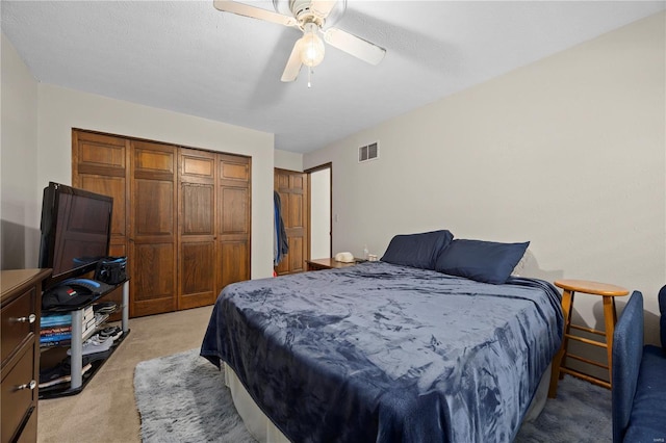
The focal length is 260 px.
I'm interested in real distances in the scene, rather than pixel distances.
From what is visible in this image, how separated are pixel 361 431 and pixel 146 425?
4.65 ft

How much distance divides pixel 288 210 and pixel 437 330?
4.48 metres

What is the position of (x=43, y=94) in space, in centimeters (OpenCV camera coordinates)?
(-292, -129, 266)

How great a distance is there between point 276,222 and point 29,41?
3.38m

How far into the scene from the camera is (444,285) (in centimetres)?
192

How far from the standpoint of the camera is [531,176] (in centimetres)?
230

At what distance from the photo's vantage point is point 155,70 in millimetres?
2436

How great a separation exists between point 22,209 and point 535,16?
4.34m

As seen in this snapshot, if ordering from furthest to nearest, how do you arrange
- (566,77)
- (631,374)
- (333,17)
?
(566,77) > (333,17) > (631,374)

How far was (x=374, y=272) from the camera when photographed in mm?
2375

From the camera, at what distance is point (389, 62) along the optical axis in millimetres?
2305

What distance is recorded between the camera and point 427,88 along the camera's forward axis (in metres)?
2.75

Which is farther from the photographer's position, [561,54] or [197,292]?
[197,292]

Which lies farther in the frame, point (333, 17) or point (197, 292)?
point (197, 292)

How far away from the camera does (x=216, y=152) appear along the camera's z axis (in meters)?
3.71

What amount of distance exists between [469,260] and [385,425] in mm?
1838

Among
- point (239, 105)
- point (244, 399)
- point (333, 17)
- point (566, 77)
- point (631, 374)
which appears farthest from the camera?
point (239, 105)

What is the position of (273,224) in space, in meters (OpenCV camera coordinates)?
(-0.96, 0.04, 4.25)

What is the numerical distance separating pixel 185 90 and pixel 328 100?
1530mm

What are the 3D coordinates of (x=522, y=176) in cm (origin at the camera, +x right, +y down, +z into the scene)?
(170, -40, 235)

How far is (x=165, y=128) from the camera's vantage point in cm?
331

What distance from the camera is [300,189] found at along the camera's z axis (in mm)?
5465

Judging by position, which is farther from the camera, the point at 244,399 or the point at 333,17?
the point at 333,17
